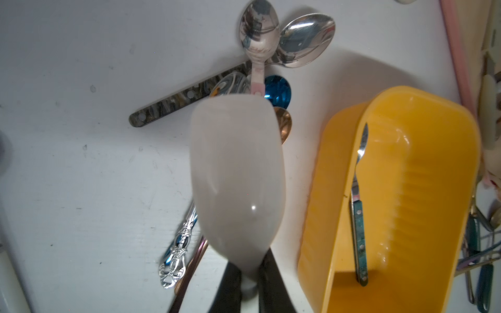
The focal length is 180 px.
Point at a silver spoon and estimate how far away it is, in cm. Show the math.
Location: (258, 30)
Edge pixels: (243, 48), (276, 48)
Span in pixels = 276 - 243 = 33 px
Actual span ≈ 3.2 cm
Distance = focal length · actual span / span in pixels = 180 · 3.2 / 33 = 17.5 cm
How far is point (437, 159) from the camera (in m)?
0.211
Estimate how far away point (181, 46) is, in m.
0.166
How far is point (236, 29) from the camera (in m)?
0.177
